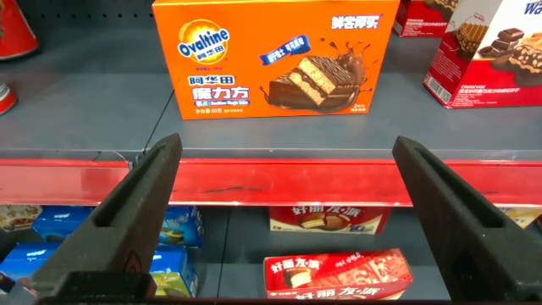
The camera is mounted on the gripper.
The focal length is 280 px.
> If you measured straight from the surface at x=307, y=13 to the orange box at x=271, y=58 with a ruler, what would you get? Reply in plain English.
The distance from the surface at x=307, y=13 to the orange box at x=271, y=58 is 4.4 cm.
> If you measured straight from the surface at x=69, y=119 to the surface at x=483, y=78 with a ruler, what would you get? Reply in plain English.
The distance from the surface at x=69, y=119 to the surface at x=483, y=78 is 39.1 cm.
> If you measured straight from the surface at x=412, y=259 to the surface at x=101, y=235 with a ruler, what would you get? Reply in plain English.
The distance from the surface at x=412, y=259 to the surface at x=101, y=235 is 66.1 cm.
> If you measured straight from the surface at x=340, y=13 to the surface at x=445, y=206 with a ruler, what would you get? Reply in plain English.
The distance from the surface at x=340, y=13 to the surface at x=445, y=206 is 16.5 cm.
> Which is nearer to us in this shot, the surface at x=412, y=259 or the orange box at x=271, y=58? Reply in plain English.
Of the surface at x=412, y=259 and the orange box at x=271, y=58, the lower depth value goes to the orange box at x=271, y=58.
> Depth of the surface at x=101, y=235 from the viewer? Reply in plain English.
Measured from the camera, the surface at x=101, y=235 is 7.0 cm away.
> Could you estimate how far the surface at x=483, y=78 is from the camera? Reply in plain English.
In camera coordinates, the surface at x=483, y=78 has a depth of 24.5 cm.
